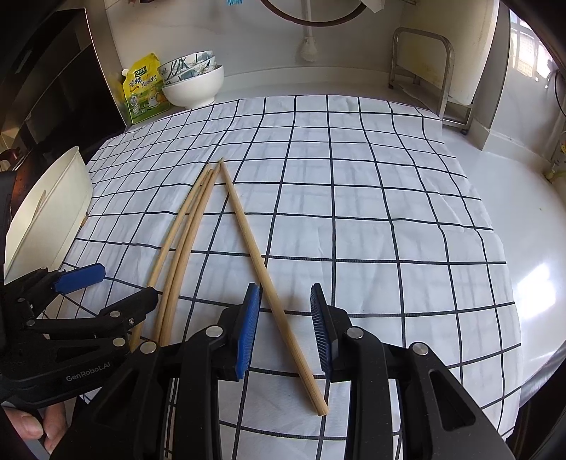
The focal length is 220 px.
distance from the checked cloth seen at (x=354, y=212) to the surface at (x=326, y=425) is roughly 0.154 meters
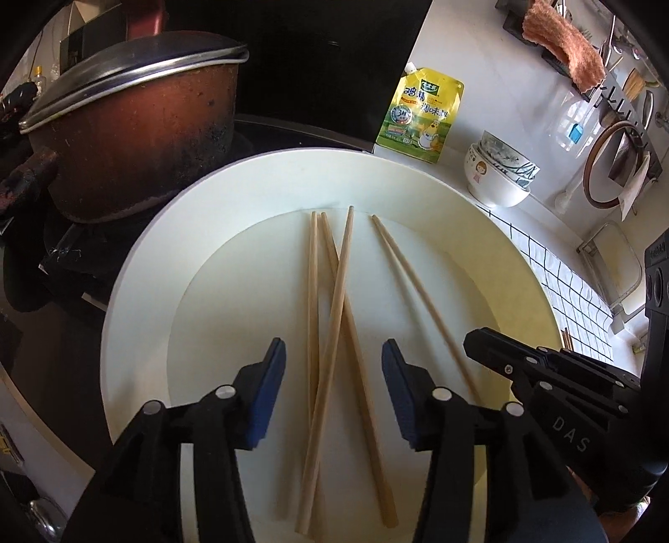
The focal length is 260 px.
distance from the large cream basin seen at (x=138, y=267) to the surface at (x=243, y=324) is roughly 0.074 meters
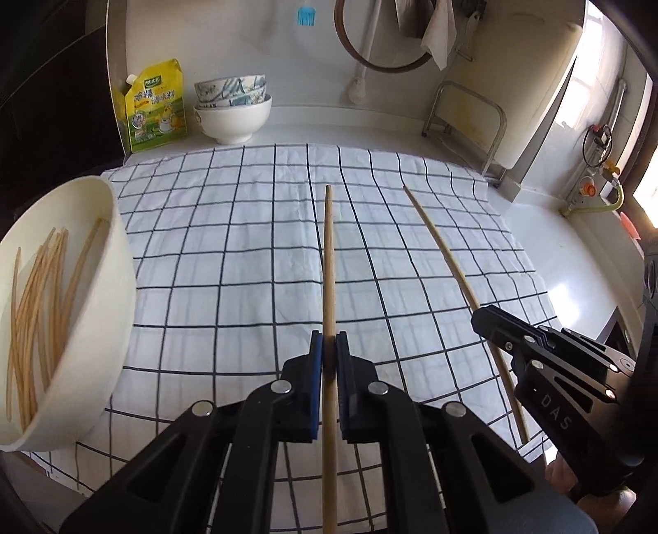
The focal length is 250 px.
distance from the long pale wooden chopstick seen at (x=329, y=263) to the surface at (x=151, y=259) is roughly 0.188 meters
